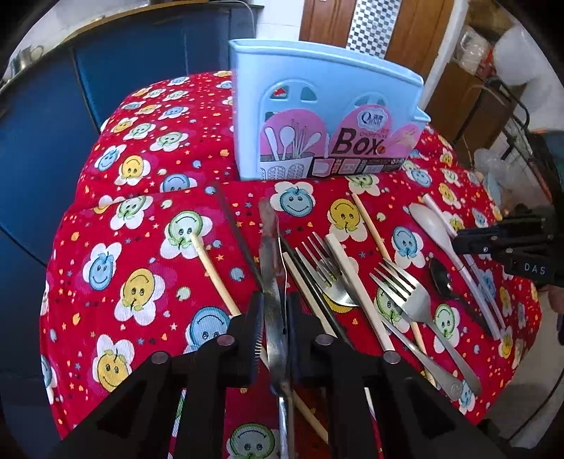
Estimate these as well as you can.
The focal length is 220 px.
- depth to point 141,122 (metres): 0.21
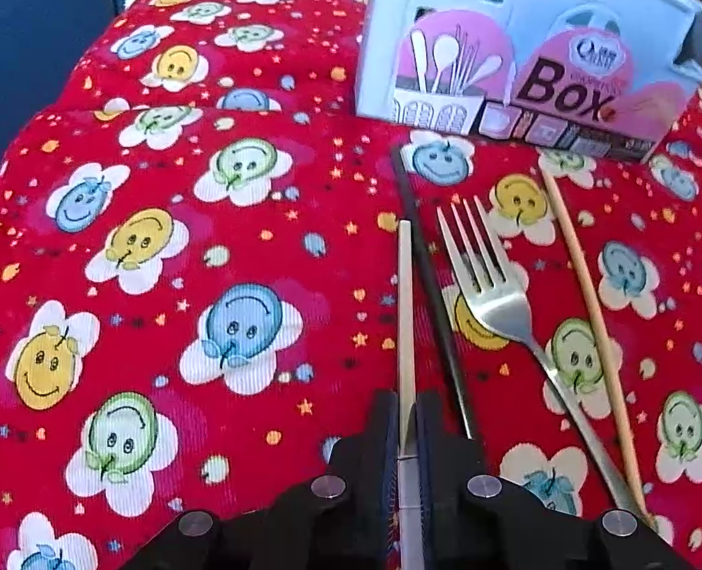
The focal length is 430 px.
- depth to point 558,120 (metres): 0.19
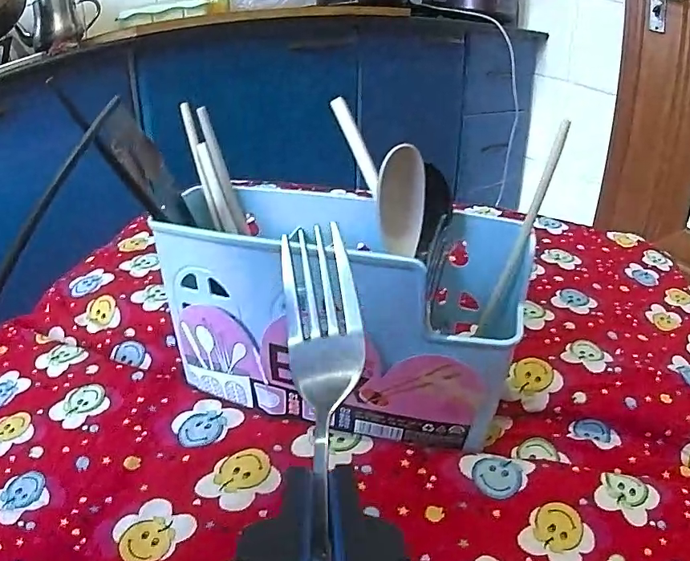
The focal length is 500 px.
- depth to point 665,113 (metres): 1.14
